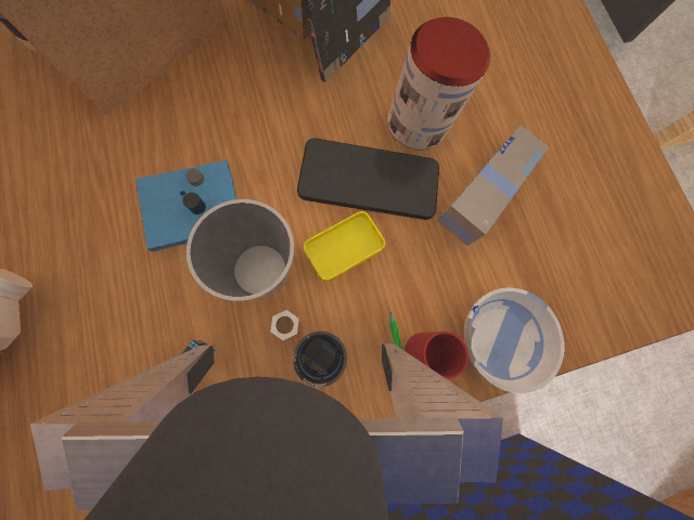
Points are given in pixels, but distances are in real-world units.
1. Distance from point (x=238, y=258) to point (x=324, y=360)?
136 mm.
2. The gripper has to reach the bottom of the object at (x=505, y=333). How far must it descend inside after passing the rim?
26 mm.
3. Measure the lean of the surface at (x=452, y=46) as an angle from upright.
90 deg.
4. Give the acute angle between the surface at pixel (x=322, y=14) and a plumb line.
15 deg.
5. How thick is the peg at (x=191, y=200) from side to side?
16 mm.
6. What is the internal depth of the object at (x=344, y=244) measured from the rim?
11 mm.
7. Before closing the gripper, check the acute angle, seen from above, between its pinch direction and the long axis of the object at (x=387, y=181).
8 deg.
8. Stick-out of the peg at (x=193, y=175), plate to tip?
9 mm.
